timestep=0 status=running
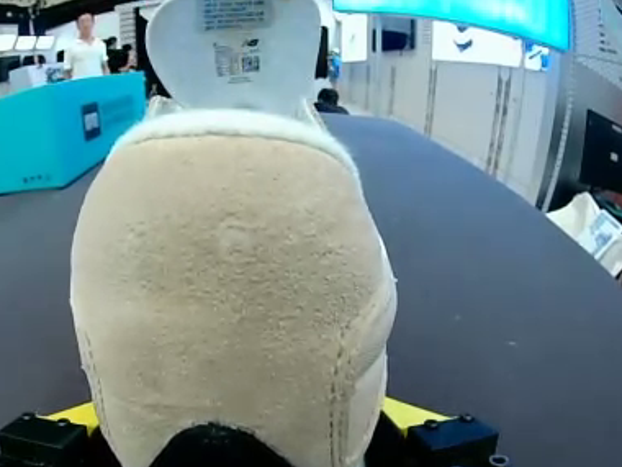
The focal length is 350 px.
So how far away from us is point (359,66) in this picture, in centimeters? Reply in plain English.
I'd say 599.7 centimetres.
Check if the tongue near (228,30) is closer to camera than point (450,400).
yes
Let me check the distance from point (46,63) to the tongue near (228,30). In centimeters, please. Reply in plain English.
My estimate is 797.8 centimetres.
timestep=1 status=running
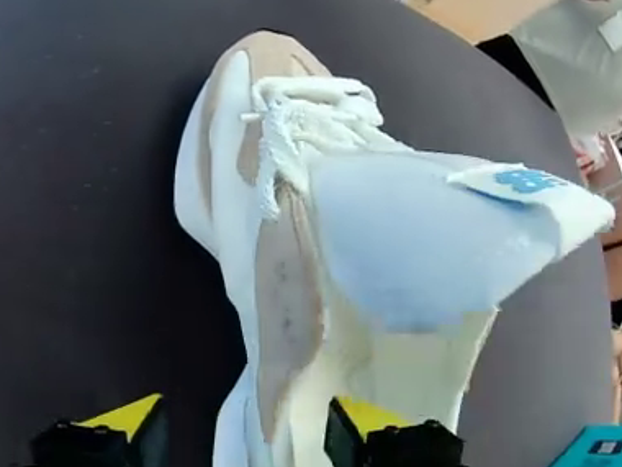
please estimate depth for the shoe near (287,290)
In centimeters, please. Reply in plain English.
I'd say 7.9 centimetres.
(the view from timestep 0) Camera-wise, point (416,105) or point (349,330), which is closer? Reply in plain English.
Point (349,330), by the look of it.
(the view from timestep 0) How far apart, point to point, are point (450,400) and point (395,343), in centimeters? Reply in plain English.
~4.6 centimetres
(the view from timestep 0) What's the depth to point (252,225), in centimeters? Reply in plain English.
Depth: 6.0 centimetres.
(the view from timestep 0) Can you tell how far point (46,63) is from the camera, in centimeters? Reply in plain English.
Somewhere near 497.4 centimetres.
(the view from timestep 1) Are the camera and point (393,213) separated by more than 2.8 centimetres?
yes
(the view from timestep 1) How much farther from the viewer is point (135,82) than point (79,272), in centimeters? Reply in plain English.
4.6 centimetres farther.
